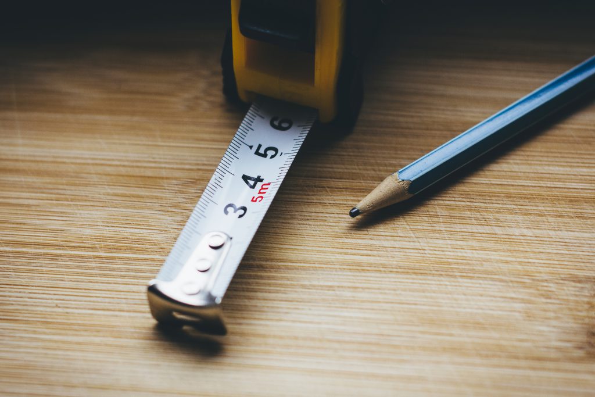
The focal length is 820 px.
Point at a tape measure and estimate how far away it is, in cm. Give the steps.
Pixel: (228, 217)
Endpoints: (172, 322), (289, 104)
Size in the image = sqrt((289 - 172)**2 + (322 - 104)**2) = 247 px
Real size ~ 5.8 cm
Depth = focal length * real size / size in the image = 820 * 5.8 / 247 = 19.3 cm
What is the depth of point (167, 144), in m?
0.22
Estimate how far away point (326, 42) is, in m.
0.20
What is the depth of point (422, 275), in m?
0.19
